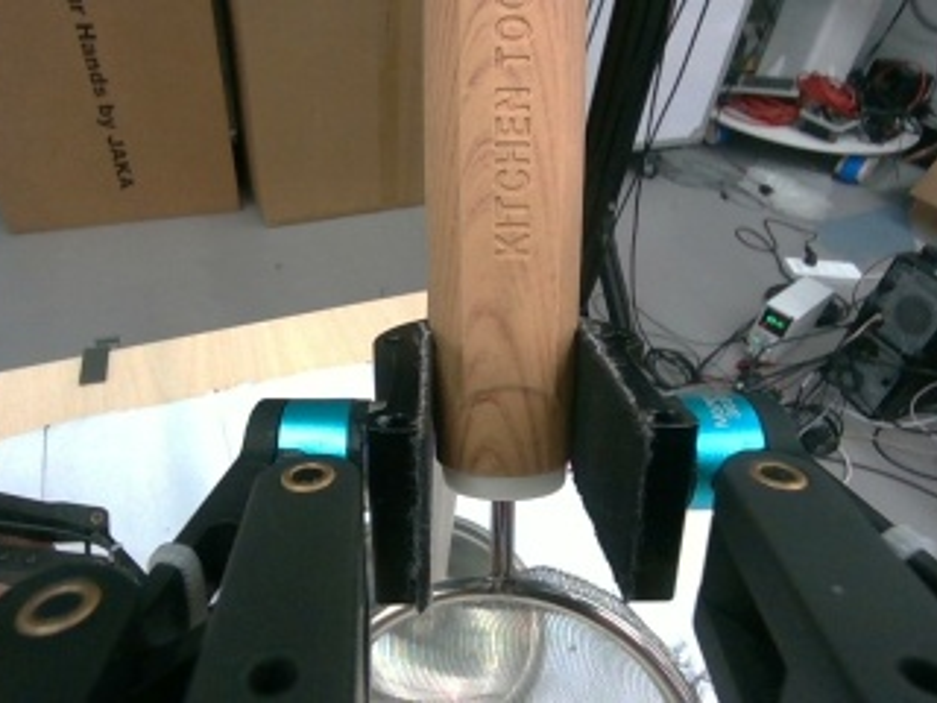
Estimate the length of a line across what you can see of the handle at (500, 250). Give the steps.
Actual size ≈ 2.2 cm
Edges: (431, 250), (578, 250)
Size in the image = 578 − 431 = 147 px
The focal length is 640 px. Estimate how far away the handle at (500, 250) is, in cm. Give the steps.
Distance from the camera = focal length × actual size ÷ size in the image = 640 × 2.2 ÷ 147 = 9.6 cm
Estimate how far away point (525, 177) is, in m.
0.09
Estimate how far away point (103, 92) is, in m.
1.58
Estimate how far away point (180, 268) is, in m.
1.71
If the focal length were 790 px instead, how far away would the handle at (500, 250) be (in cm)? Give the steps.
Distance from the camera = focal length × actual size ÷ size in the image = 790 × 2.2 ÷ 147 = 11.8 cm
